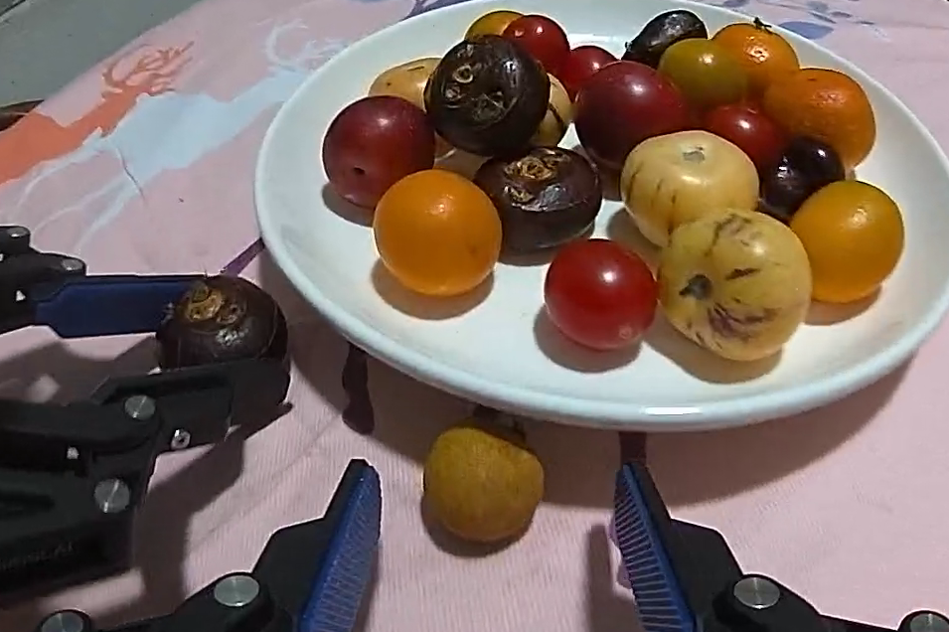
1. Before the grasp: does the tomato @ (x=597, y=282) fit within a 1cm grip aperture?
No.
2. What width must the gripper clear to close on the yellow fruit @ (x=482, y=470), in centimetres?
2.7cm.
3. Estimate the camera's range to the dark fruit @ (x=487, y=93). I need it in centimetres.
18.1cm.
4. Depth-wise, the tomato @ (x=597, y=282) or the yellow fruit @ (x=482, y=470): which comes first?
The yellow fruit.
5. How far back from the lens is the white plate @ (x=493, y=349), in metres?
0.171m.
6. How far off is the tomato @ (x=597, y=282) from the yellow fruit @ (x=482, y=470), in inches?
2.2in.
